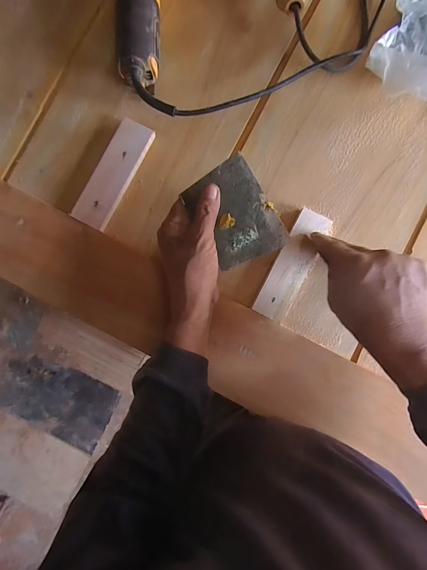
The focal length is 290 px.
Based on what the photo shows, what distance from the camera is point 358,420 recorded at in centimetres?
36.0

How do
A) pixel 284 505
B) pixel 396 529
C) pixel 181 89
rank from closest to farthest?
pixel 396 529 → pixel 284 505 → pixel 181 89

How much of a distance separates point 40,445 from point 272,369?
1336 millimetres

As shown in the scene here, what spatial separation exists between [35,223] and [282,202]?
1.078 feet

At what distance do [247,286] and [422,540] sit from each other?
0.916 ft

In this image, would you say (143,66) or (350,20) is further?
(350,20)

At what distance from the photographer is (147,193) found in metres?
0.40

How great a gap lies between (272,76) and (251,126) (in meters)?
0.08

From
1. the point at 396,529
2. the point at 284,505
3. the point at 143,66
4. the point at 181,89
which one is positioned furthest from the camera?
the point at 181,89

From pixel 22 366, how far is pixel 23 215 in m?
1.15

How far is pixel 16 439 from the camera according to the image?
1.28 meters

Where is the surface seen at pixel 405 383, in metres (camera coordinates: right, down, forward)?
(0.173, 0.089, 0.263)

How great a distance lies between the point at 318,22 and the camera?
1.339ft

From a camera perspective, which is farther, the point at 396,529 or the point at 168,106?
the point at 168,106

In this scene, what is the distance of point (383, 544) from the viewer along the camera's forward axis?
7.91 inches

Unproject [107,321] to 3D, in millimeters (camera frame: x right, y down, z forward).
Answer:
(-139, 48, 381)

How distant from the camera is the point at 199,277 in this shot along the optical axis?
310 mm

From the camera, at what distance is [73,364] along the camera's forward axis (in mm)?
1278

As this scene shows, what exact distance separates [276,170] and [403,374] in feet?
0.93

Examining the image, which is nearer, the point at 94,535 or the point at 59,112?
the point at 94,535

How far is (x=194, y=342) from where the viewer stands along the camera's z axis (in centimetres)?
32.1

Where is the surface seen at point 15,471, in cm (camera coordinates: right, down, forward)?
(-86.7, 81.3, 126.9)

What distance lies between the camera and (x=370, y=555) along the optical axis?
0.641 feet
